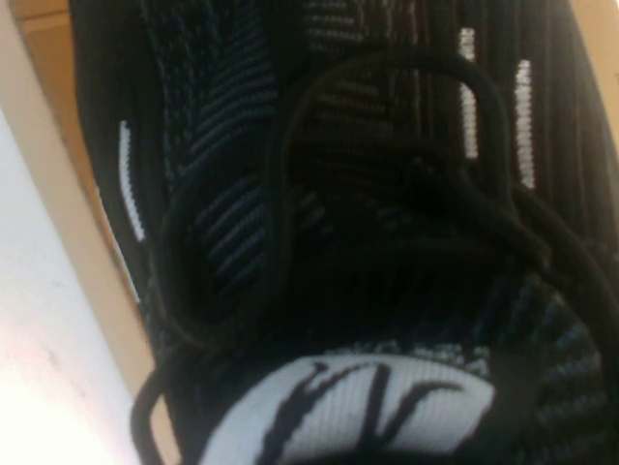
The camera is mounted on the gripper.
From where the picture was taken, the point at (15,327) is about 26.6 cm away.
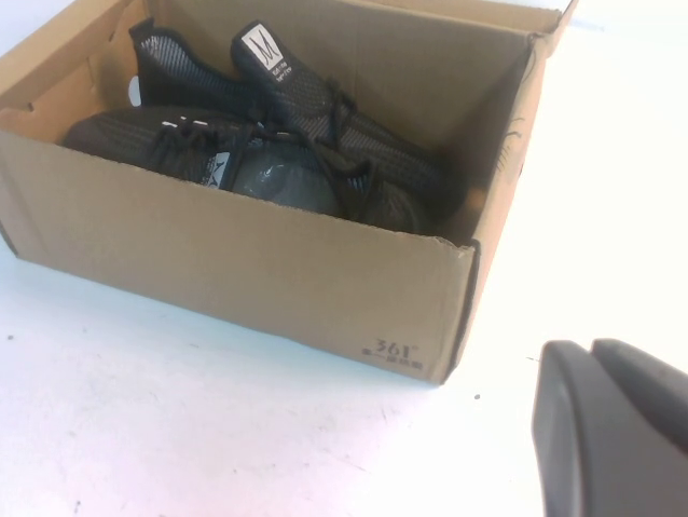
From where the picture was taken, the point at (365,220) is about 40.7 cm away.
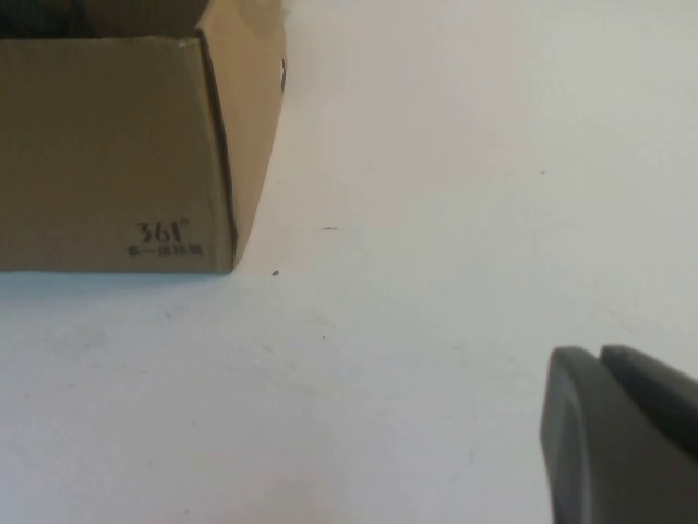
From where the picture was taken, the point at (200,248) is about 32.9 cm away.
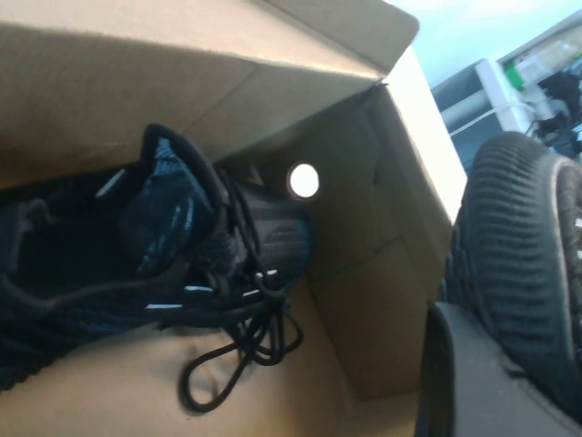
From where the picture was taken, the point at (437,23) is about 100.1 cm away.
